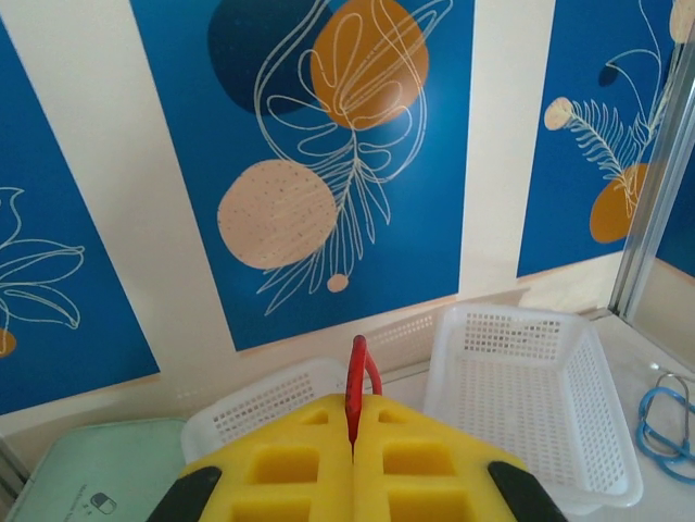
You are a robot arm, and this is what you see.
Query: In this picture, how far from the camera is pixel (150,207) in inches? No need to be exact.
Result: 22 in
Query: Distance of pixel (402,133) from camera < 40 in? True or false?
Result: true
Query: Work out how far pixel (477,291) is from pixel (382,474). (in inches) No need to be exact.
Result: 31 in
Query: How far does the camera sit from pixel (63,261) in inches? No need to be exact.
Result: 22 in
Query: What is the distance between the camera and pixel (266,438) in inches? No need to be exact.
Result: 3 in
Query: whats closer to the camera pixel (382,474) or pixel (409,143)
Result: pixel (382,474)
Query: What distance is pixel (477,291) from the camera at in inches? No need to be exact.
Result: 32 in
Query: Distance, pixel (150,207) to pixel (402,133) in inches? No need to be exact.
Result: 14 in
